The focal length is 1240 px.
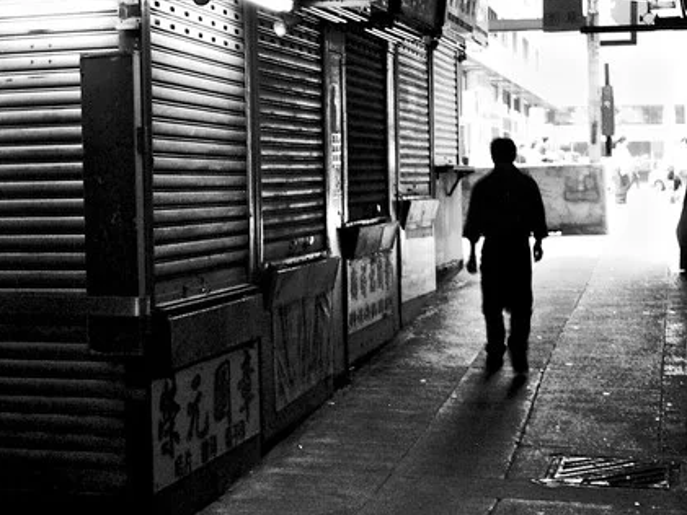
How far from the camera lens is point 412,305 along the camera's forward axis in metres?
16.8

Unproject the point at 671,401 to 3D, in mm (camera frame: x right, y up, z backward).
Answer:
(3024, -1333, -12275)

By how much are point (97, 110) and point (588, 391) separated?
670 cm

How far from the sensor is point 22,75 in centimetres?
793

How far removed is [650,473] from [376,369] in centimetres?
456

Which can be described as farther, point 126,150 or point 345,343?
point 345,343

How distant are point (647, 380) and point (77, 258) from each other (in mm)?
7181

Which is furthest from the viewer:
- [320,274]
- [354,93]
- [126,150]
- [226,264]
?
[354,93]

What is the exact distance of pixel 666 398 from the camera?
40.7ft

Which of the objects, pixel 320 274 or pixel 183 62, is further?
pixel 320 274

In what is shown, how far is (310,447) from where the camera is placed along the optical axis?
34.7 feet

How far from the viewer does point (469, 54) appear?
832 inches

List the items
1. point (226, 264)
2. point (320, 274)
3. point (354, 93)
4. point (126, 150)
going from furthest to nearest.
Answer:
1. point (354, 93)
2. point (320, 274)
3. point (226, 264)
4. point (126, 150)

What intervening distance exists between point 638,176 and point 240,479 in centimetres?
6014

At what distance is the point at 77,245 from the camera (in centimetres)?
798

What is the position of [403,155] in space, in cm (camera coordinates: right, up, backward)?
(76, 131, -1616)

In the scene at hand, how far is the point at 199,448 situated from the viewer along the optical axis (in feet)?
28.6

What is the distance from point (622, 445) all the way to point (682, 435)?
0.60m

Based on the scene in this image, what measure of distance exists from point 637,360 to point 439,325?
3.28 metres

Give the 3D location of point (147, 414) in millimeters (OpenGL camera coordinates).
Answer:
(-1243, -1005, -7891)

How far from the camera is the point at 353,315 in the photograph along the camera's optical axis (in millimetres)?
13390

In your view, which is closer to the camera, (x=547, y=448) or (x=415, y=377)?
(x=547, y=448)

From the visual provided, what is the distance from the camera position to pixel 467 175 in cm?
2198
